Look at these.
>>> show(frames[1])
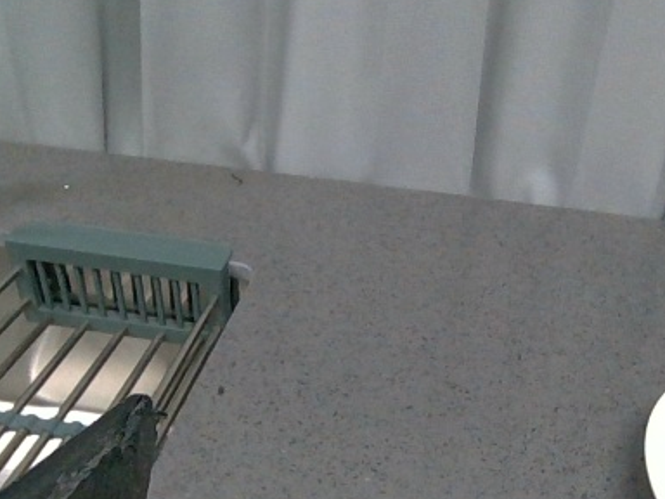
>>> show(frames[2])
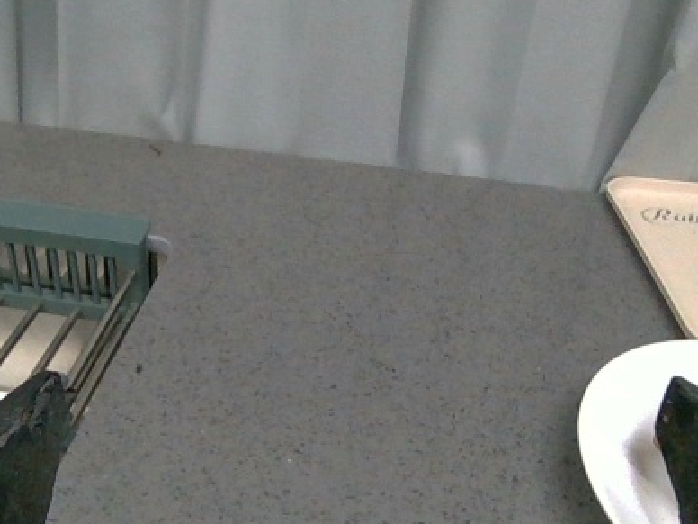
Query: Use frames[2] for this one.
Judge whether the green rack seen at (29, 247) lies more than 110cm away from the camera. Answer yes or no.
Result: no
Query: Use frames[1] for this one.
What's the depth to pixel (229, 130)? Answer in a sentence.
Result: That's 72.5cm.
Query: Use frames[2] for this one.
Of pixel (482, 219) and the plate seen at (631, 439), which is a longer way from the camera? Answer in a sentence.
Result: Pixel (482, 219) is further away.
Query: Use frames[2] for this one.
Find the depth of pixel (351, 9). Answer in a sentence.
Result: I'd estimate 63.6cm.
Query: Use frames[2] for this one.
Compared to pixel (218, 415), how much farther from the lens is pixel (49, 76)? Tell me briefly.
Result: 28.3cm more distance.
